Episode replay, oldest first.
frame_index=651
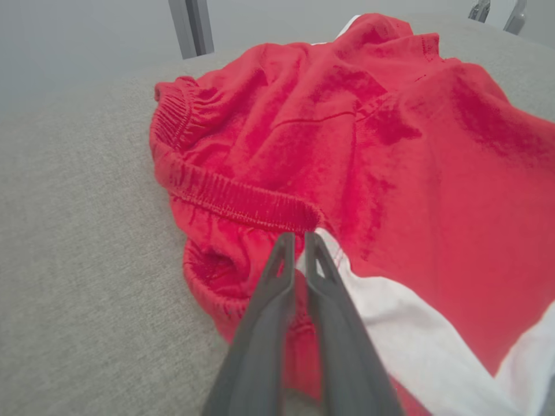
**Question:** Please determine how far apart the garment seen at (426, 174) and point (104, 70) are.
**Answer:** 553 millimeters

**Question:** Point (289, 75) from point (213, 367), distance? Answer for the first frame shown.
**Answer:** 187 millimeters

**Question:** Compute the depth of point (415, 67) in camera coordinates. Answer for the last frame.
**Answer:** 232 millimeters

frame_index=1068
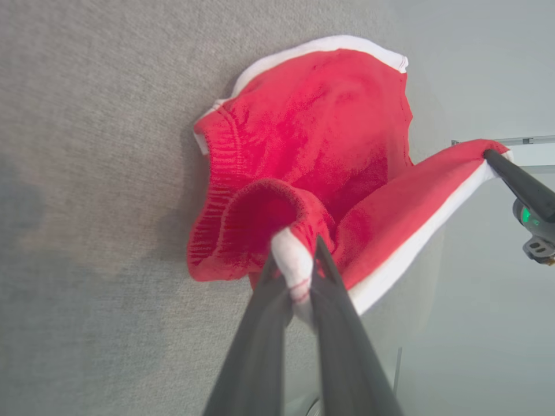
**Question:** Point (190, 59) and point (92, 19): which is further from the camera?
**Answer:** point (190, 59)

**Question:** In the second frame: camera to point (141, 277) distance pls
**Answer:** 147 millimeters

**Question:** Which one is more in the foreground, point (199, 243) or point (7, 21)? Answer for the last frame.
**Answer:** point (7, 21)

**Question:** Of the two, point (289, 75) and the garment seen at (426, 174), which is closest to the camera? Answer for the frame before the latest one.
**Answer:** the garment seen at (426, 174)

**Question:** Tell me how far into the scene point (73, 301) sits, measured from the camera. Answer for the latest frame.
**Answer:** 126 millimeters

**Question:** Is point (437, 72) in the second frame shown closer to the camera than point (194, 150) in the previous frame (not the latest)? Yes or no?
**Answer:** no

